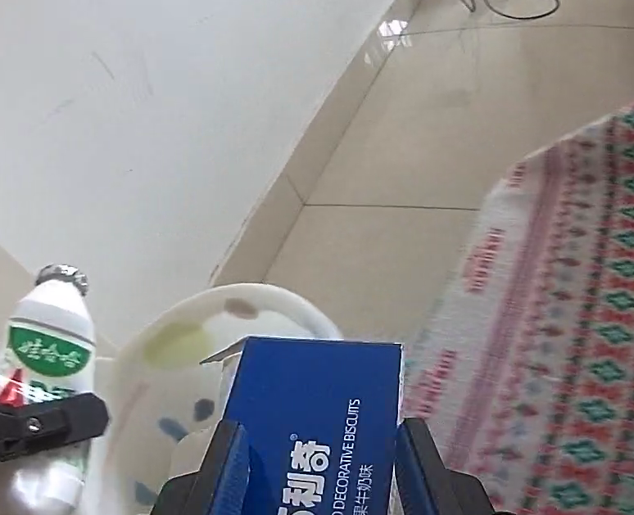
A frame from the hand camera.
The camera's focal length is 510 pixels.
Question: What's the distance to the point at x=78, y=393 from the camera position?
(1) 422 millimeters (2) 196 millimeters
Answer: (2)

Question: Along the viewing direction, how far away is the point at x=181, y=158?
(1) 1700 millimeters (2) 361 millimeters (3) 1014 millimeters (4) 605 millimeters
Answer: (4)

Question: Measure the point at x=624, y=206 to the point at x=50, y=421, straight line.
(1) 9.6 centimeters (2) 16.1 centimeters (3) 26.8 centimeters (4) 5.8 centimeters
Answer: (3)

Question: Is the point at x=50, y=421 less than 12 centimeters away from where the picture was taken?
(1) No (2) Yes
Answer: (1)

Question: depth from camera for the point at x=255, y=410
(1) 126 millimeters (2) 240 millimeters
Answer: (1)

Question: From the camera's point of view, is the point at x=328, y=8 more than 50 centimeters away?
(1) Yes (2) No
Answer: (1)

